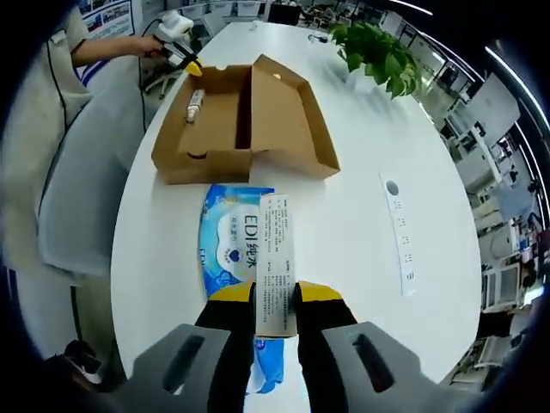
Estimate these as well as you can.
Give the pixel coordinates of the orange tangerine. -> This photo doesn't show any orange tangerine.
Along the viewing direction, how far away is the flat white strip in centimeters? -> 32.6 cm.
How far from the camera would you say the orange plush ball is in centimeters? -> I can't find the orange plush ball in this picture.
